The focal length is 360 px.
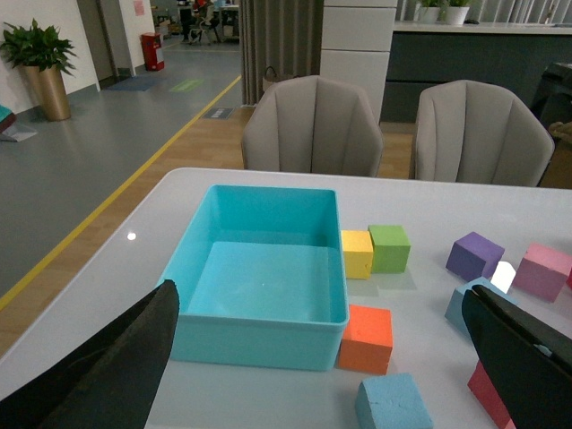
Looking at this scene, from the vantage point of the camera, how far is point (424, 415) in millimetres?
347

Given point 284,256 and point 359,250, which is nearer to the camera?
point 359,250

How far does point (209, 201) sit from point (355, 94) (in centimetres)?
58.3

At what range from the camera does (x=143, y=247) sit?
2.239ft

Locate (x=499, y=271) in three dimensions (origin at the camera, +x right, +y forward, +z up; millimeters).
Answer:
(381, 631, -102)

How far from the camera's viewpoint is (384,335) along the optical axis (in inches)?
16.96

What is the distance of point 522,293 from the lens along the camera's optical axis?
58.7 centimetres

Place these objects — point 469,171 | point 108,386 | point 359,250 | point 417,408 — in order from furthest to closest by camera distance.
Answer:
point 469,171 > point 359,250 > point 417,408 > point 108,386

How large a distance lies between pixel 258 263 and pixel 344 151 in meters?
0.562

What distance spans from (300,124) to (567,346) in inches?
41.02

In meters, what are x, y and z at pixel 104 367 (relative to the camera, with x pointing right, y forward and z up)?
(-0.034, 0.067, -0.029)

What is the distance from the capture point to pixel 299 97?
103.9 centimetres

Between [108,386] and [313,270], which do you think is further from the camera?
[313,270]

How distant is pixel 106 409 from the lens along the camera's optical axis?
0.067 metres

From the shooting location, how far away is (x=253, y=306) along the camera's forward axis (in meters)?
0.544

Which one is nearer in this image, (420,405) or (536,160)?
(420,405)

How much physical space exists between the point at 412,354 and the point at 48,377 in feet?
1.631

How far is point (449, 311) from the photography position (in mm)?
525

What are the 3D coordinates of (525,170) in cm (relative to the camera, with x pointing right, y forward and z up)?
(74.3, 110.2, 13.6)

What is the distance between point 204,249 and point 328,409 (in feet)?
1.090

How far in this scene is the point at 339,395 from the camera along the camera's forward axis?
1.401ft

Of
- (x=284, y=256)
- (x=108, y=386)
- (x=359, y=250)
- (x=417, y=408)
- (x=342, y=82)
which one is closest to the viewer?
(x=108, y=386)

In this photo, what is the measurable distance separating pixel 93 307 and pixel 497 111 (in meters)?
1.173
